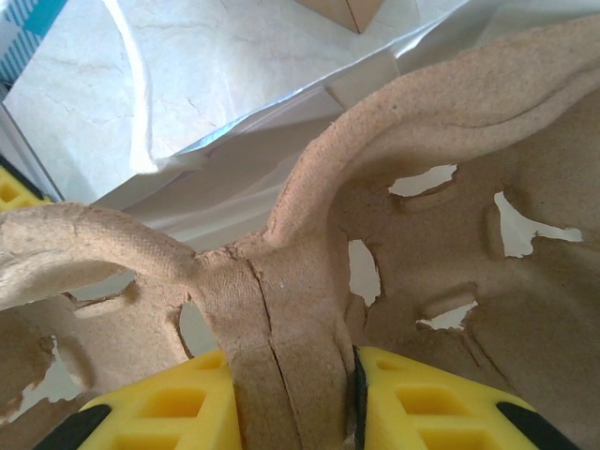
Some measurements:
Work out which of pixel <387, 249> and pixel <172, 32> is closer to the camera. For pixel <387, 249> versus pixel <172, 32>, closer to the camera is pixel <387, 249>.
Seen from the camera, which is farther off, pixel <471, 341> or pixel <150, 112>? Seen from the camera, of pixel <471, 341> and pixel <150, 112> the further one is pixel <150, 112>.
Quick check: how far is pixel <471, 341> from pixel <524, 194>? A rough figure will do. Between pixel <471, 341> and pixel <524, 194>, the distance is 5 cm.
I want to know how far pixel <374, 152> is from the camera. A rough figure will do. Pixel <374, 152> sits 8 cm from the camera.
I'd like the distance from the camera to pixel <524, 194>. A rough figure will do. Pixel <524, 194> has a depth from the camera of 11 cm.
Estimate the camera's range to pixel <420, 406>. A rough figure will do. From the viewpoint of this photo, pixel <420, 406> is 7 cm away.
